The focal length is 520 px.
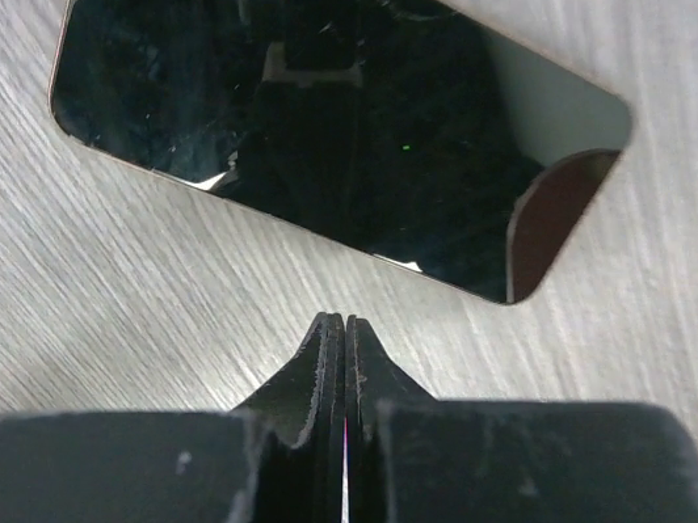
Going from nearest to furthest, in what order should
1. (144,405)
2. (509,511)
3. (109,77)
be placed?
1. (509,511)
2. (109,77)
3. (144,405)

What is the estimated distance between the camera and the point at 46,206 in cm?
16.3

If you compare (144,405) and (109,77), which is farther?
(144,405)

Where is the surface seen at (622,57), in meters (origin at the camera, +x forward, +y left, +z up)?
(0.156, -0.083, 0.062)

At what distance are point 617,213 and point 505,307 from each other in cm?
5.0

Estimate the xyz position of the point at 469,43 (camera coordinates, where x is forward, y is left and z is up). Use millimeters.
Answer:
(145, -34, 62)

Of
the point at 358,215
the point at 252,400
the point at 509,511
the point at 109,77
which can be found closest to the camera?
the point at 509,511

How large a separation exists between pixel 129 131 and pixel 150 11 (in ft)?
0.107

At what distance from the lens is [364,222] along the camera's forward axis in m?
0.165

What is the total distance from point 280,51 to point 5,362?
0.476ft

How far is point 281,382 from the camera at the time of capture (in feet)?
0.311

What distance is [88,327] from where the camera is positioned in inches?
7.06

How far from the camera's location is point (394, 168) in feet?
0.518

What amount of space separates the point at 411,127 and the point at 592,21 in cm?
6.2

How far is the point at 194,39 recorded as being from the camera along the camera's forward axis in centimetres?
14.1

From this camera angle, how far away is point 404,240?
168mm

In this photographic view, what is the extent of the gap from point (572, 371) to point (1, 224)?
209mm

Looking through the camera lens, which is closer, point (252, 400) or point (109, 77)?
point (252, 400)

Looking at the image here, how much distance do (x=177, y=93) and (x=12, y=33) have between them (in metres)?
0.049

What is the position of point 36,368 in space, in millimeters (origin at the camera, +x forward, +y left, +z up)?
(184, 113, -39)

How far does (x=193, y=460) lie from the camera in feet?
0.105

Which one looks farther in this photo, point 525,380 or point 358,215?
point 525,380

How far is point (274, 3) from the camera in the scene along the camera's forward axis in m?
0.138
